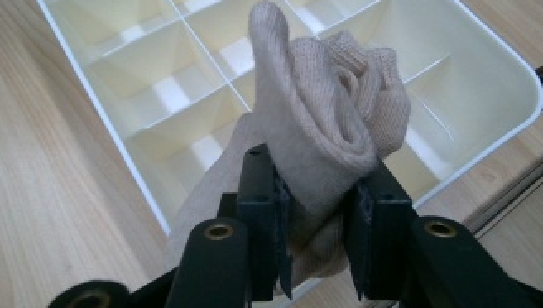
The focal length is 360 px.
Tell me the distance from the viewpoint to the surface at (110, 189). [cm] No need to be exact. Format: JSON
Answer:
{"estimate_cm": 24}
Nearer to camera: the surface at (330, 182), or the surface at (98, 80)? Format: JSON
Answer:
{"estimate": "surface at (330, 182)"}
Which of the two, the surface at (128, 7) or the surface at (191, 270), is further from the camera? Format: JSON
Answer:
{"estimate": "surface at (128, 7)"}
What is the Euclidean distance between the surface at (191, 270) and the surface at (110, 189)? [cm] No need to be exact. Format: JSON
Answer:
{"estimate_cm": 20}
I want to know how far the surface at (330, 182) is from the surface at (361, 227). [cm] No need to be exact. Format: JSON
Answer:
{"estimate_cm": 1}
